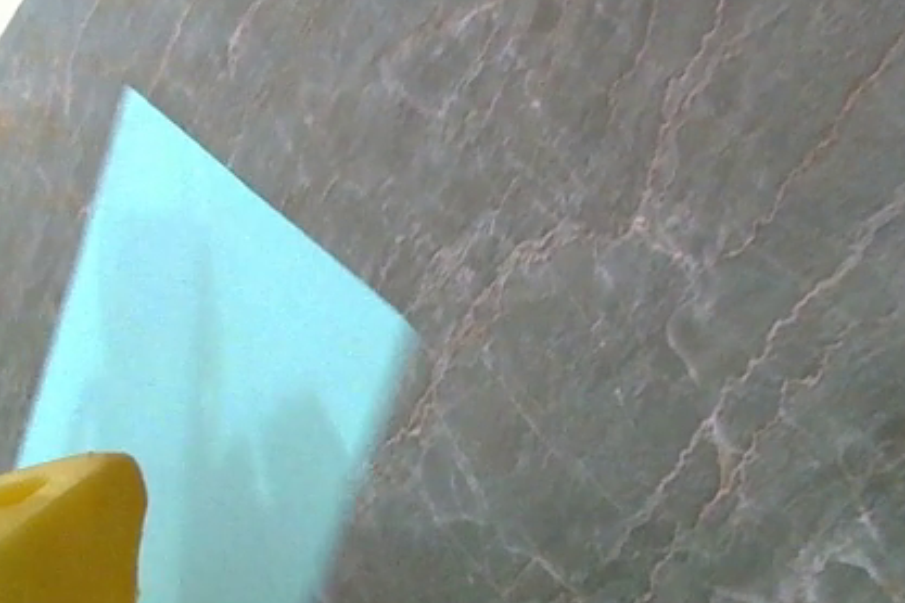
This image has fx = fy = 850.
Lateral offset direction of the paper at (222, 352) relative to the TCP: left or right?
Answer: It's left for the paper at (222, 352).
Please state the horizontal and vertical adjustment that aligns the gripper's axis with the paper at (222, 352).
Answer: It's 11.1 cm to the left and 10.2 cm down.
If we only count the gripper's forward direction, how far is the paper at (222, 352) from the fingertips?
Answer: Around 15.8 cm to go.
